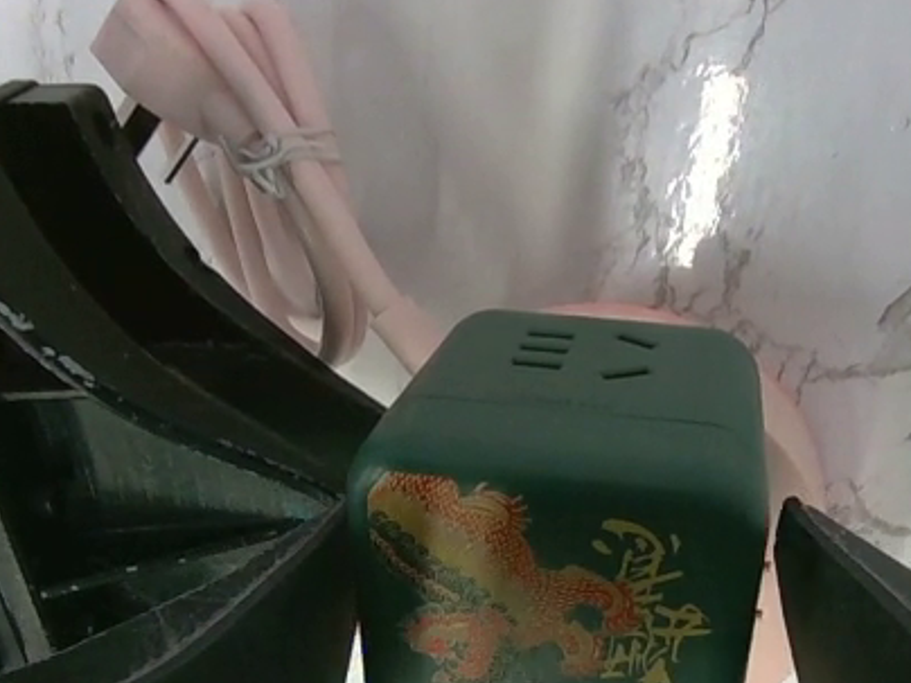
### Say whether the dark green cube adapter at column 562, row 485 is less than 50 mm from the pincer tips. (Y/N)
Y.

